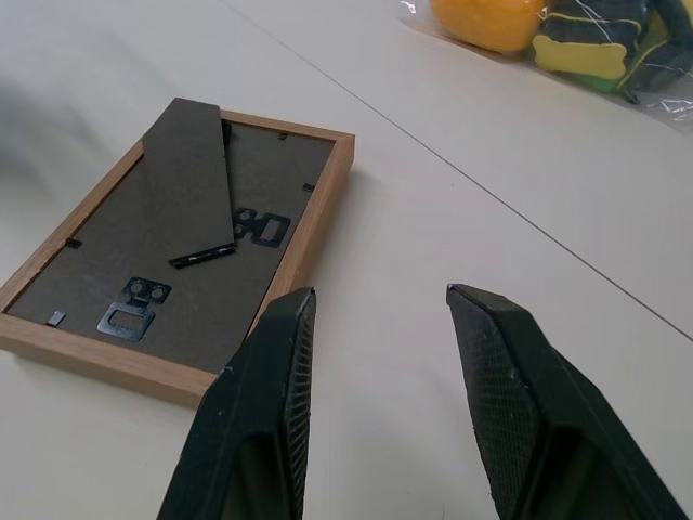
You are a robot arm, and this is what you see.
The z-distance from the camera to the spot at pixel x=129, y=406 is 0.167 m.
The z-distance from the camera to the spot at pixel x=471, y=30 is 0.359 m.
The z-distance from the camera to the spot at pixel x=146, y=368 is 0.153 m.
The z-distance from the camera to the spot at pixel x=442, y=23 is 0.377 m.
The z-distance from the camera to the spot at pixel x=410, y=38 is 0.382 m.
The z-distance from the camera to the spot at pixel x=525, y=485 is 0.062 m.
